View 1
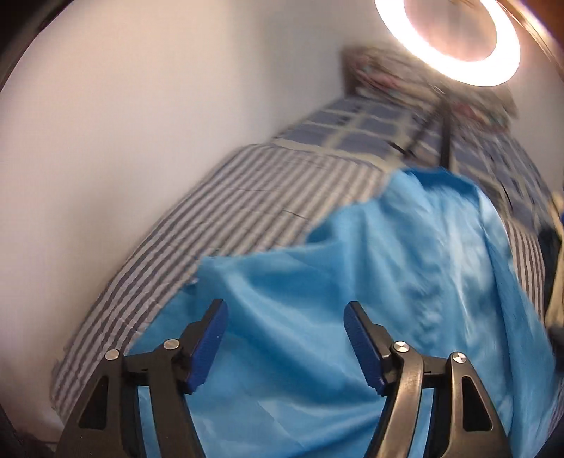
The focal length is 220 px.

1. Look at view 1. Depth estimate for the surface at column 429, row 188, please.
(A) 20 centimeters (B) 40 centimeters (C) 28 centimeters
C
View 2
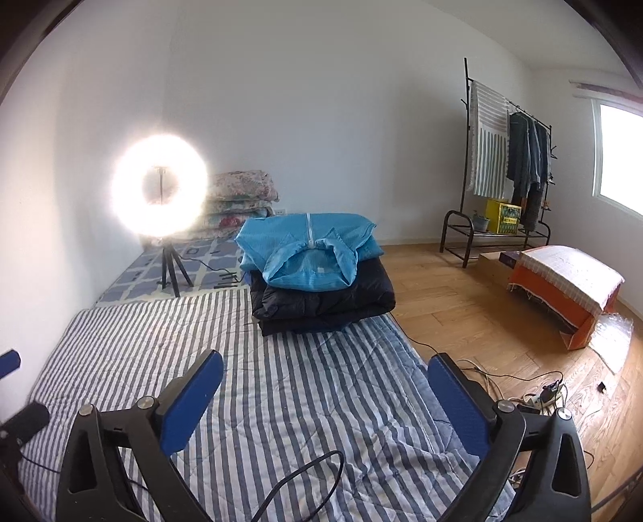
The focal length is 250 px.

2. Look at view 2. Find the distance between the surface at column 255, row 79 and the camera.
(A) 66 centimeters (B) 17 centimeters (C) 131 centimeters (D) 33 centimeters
C
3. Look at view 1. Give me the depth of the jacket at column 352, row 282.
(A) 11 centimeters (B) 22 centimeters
B
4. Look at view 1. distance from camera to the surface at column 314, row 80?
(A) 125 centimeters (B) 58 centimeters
B
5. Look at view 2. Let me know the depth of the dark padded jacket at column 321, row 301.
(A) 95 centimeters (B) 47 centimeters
B
